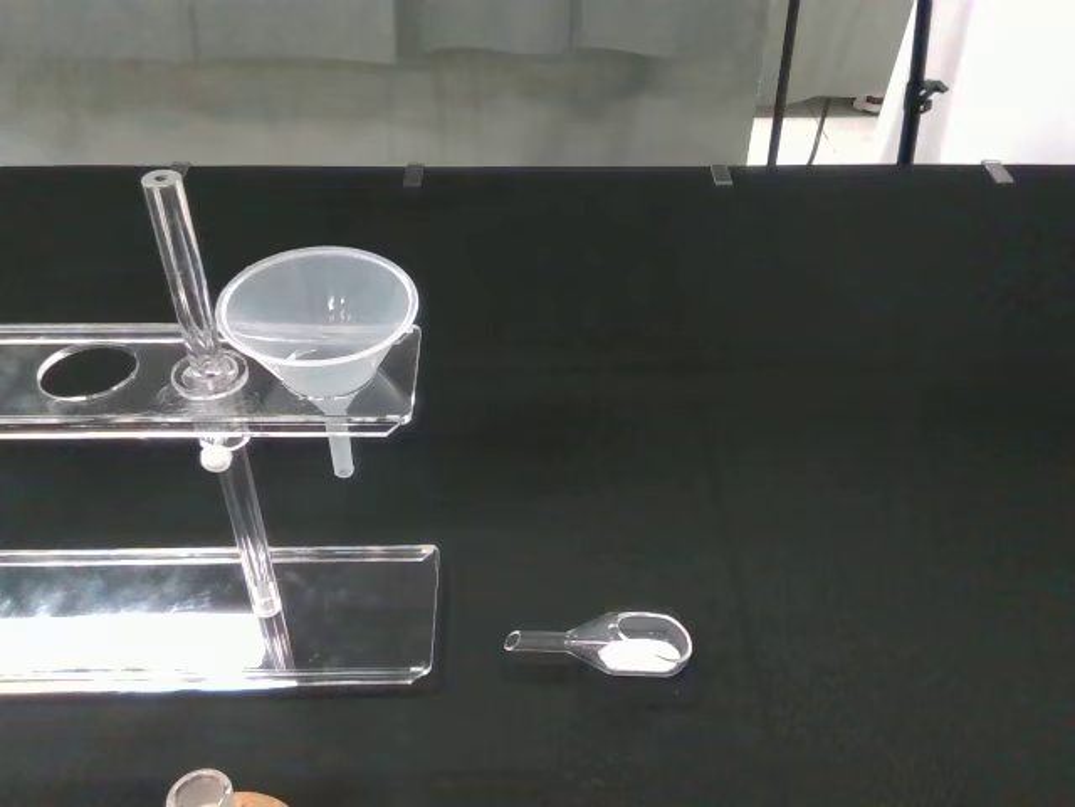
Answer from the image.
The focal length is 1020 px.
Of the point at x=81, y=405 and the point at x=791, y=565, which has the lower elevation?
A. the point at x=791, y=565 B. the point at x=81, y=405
A. the point at x=791, y=565
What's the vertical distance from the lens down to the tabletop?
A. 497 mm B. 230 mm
A. 497 mm
